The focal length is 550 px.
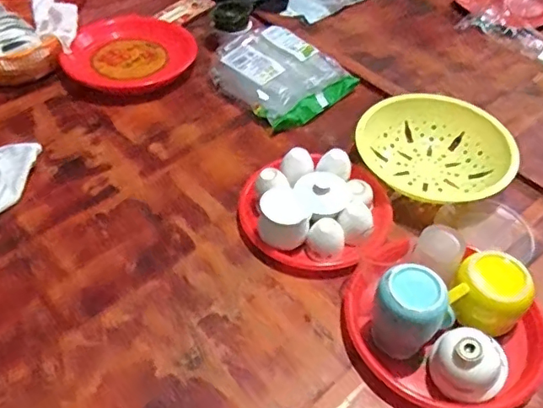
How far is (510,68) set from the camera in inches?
43.43

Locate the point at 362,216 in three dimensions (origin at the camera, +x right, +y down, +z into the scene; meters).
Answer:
(0.131, 0.018, 0.790)

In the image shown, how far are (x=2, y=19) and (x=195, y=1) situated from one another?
41.3cm

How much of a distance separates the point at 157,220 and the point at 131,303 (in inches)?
5.83

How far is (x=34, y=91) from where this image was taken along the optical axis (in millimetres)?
1043

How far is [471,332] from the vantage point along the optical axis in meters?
0.626

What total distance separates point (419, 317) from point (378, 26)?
2.576ft

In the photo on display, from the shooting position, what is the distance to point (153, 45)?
1.113 metres

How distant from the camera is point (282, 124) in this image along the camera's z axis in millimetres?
972

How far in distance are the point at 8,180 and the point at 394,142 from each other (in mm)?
644

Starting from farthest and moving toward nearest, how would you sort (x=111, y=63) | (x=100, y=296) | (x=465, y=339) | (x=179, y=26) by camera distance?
(x=179, y=26) → (x=111, y=63) → (x=100, y=296) → (x=465, y=339)

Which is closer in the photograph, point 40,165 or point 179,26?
point 40,165

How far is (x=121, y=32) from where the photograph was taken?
1172 mm

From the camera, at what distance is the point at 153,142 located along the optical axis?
3.184 feet

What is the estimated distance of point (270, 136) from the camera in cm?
96.9

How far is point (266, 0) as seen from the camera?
131.5 centimetres

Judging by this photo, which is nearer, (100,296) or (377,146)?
(100,296)

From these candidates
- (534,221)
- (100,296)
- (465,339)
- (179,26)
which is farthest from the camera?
(179,26)

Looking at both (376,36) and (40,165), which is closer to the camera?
(40,165)

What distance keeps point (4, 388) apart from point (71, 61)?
2.100 feet

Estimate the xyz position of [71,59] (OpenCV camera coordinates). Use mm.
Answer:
(-388, -280, 1058)

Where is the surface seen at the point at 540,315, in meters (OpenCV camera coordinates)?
(0.335, 0.139, 0.681)

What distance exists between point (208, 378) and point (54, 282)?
266 mm
